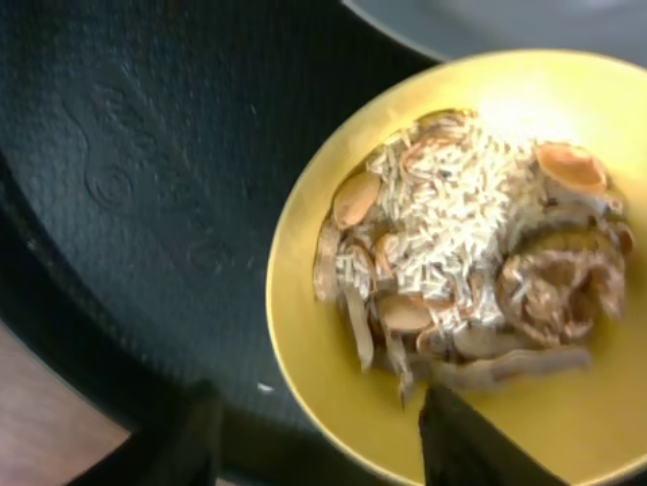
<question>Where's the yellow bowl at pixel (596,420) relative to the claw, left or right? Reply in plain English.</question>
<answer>I'd say right.</answer>
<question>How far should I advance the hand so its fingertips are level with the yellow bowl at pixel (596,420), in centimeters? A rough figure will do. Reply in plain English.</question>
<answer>2 cm from the fingertips.</answer>
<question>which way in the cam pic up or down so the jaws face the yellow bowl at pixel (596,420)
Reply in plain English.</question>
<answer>Nudge it down.</answer>
